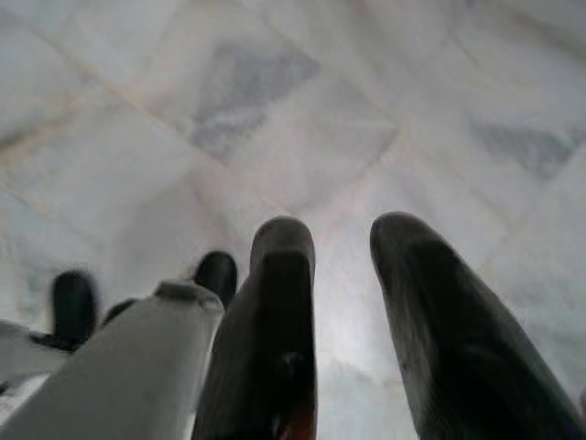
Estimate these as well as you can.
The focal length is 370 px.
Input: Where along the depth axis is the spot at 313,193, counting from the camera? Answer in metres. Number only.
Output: 0.650
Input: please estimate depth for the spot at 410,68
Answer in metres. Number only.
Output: 0.673
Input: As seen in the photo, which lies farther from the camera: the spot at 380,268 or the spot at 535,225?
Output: spot at 535,225
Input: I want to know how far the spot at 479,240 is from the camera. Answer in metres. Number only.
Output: 0.671
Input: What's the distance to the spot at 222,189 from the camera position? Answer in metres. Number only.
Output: 0.639
